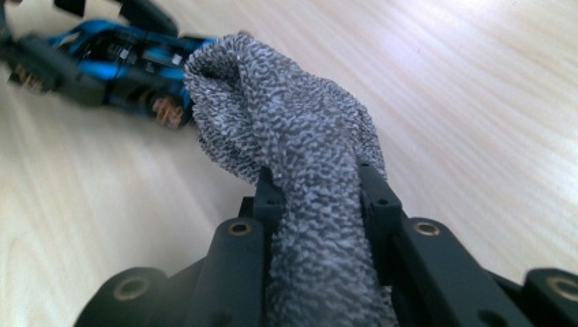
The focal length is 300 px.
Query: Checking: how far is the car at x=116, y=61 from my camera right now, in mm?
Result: 163 millimeters
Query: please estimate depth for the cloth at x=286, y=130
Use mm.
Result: 88 millimeters
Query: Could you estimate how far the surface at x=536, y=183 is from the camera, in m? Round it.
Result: 0.16 meters
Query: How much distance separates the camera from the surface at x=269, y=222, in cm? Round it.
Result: 8 centimeters
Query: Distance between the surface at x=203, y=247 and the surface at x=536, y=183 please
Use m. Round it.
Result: 0.18 meters
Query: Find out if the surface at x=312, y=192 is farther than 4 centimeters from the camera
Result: yep
